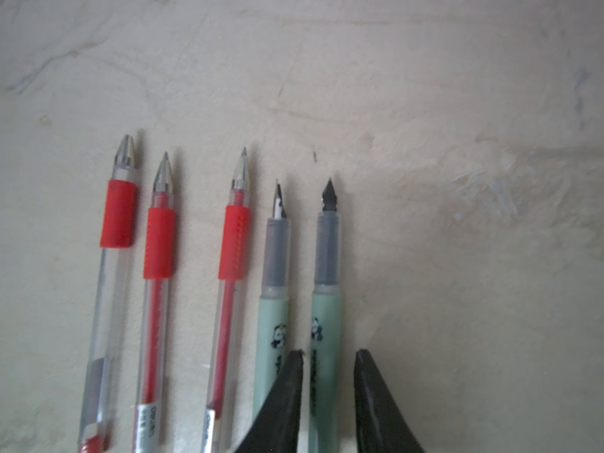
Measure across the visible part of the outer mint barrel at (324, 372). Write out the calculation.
Real span ≈ 1.0 cm
Edge pixels: (310, 372), (338, 373)
Span in pixels = √((338 − 310)² + (373 − 372)²) = 28 px
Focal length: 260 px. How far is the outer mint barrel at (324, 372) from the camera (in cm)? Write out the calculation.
Distance from the camera = focal length × real span / span in pixels = 260 × 1.0 / 28 = 9.3 cm
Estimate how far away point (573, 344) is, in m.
0.094
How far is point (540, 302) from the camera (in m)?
0.098
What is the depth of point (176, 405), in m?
0.110
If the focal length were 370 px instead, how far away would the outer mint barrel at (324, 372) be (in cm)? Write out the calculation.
Distance from the camera = focal length × real span / span in pixels = 370 × 1.0 / 28 = 13.2 cm
